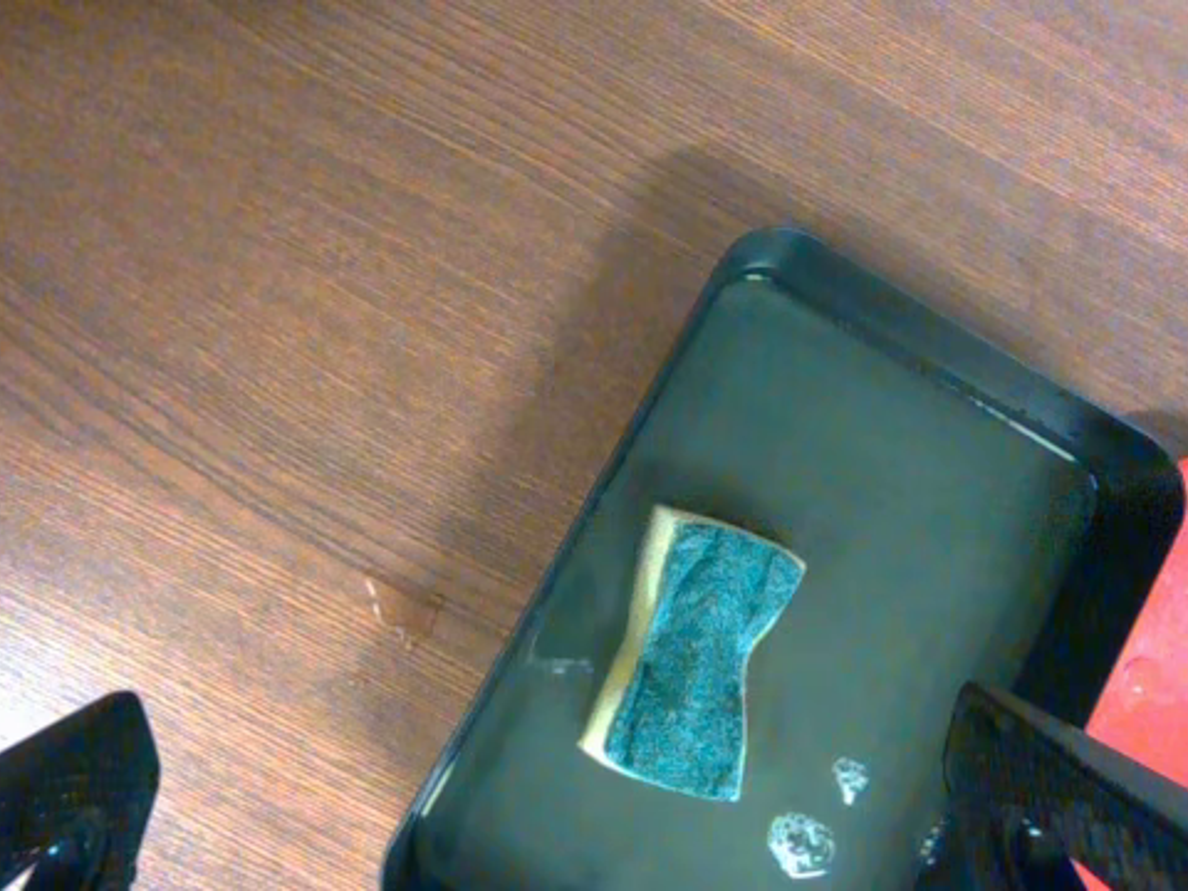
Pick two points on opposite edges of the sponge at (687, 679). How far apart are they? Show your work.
True size ≈ 9.0 cm
Edges: (655, 782), (736, 527)
Apparent size = √((736 - 655)² + (782 - 527)²) = 268 px
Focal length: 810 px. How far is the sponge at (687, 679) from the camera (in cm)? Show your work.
Depth = focal length × true size / apparent size = 810 × 9.0 / 268 = 27.2 cm
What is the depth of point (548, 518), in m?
0.306
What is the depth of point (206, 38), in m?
0.315
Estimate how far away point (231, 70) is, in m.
0.315
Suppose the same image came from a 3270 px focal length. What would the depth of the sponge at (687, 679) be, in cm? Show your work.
Depth = focal length × true size / apparent size = 3270 × 9.0 / 268 = 109.8 cm
